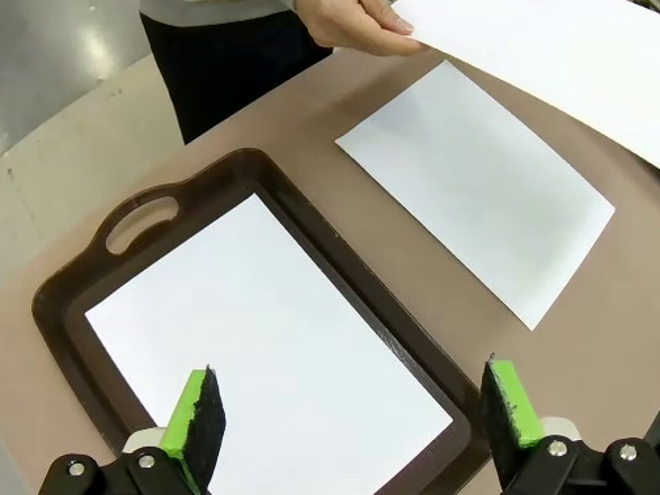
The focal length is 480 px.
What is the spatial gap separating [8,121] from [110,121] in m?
0.47

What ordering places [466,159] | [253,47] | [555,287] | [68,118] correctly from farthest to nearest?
[68,118] > [253,47] > [466,159] > [555,287]

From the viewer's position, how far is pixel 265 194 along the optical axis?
47.9 centimetres

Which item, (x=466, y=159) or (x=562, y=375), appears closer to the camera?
(x=562, y=375)

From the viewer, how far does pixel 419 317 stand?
454 mm

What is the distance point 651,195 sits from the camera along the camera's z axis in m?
0.54

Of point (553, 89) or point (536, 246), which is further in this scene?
point (536, 246)

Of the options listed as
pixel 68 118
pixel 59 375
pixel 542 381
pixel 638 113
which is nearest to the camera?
pixel 638 113

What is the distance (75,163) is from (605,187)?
5.117ft

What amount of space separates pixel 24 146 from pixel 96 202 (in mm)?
430

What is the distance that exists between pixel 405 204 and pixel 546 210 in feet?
0.57

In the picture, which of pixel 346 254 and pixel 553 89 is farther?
pixel 346 254

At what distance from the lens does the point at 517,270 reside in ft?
1.58

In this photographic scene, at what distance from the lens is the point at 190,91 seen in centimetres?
66.6

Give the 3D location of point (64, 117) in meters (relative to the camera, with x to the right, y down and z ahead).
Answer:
(-0.988, -0.475, 1.521)

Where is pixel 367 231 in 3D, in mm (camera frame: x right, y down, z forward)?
(38, -17, 482)

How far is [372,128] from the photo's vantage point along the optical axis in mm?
527

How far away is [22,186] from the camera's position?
1407 millimetres

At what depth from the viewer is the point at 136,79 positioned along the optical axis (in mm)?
1614

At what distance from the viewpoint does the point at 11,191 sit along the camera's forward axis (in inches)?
54.90

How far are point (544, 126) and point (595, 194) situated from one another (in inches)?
4.38

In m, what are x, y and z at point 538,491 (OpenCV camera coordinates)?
(0.041, 0.048, 0.078)

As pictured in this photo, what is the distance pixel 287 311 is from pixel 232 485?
170 millimetres
